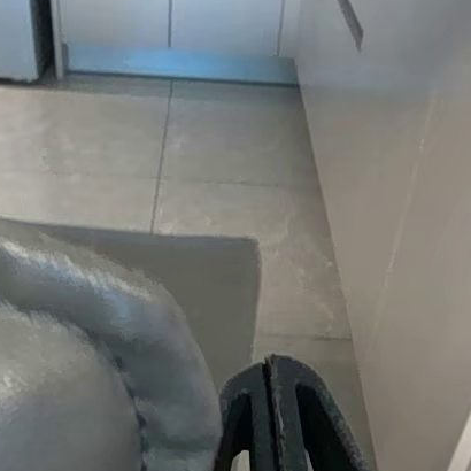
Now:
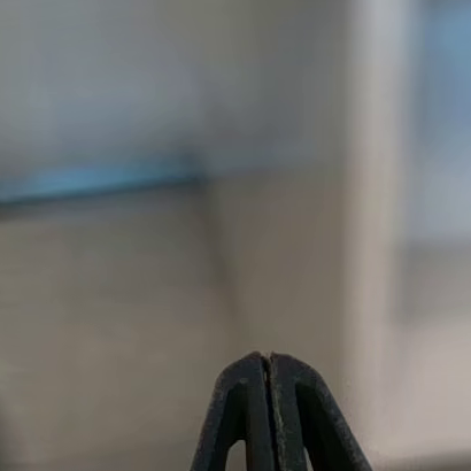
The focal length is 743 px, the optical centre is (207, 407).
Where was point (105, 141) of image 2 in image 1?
[202, 28]
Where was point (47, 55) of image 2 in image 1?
out of view
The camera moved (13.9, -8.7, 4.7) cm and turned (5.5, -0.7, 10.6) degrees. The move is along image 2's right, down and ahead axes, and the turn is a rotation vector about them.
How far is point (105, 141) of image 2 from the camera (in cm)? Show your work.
Match in image 1: (202, 28)
Lens distortion: small
Without the rotation = (202, 28) rotated by (-5.5, 0.7, -10.6) degrees = (151, 120)
Parallax in x = 151 - 105 = 46 px
Pixels from centre = 151 - 207 = -56 px
Depth = (focal length * move right - pixels from centre * move ahead) / parallax = (743 * 13.9 - (-56) * 4.7) / 46 = (10327.7 - (-263.2)) / 46 = 10590.9 / 46 = 230.2 cm
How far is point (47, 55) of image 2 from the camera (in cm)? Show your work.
Match in image 1: out of view, so can't triangulate
Depth ~ 212.2 cm
